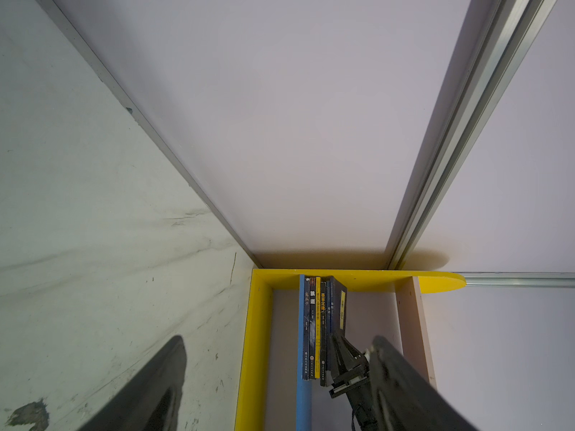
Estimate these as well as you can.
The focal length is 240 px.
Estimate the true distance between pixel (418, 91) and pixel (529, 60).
Around 9.4 cm.
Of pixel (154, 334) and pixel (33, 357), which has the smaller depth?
Pixel (33, 357).
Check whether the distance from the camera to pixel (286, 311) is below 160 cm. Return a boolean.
True
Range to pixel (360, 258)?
Around 70.9 cm.
